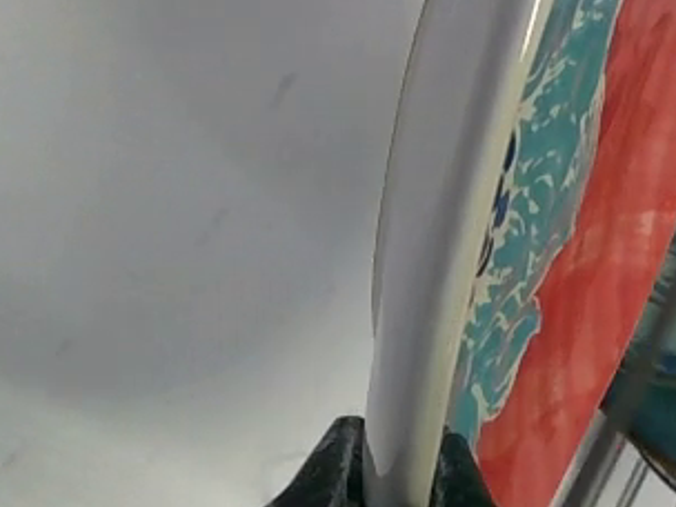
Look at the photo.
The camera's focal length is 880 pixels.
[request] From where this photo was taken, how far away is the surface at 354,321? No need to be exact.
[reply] 38cm
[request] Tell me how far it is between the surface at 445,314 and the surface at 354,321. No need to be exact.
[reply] 28cm
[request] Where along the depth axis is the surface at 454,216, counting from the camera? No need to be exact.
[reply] 9cm
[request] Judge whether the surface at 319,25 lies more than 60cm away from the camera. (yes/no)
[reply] no
